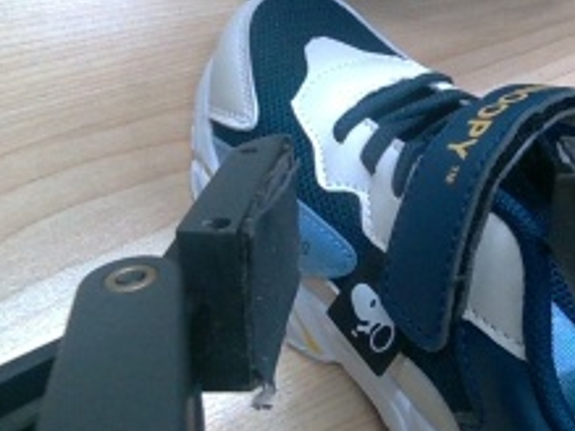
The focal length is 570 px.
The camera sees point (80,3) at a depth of 9.2 inches.
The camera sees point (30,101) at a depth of 8.2 inches.
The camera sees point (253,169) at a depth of 3.8 inches.
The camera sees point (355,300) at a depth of 5.5 inches.
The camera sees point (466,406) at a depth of 4.7 inches.
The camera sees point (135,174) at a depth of 8.0 inches.
